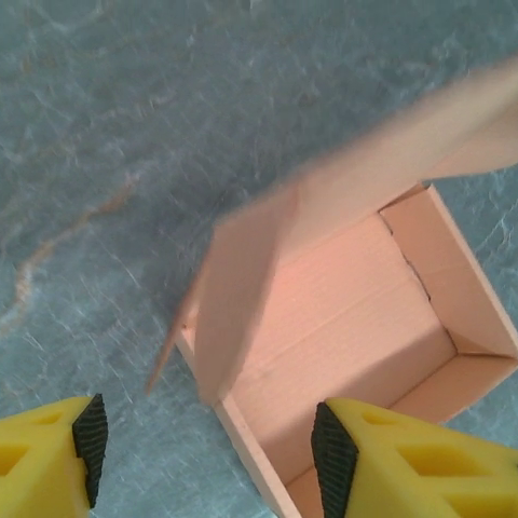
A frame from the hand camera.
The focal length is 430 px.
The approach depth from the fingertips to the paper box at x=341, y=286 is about 6 in.
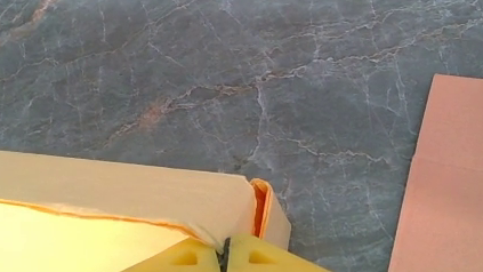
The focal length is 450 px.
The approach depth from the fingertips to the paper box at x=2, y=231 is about 1 in.
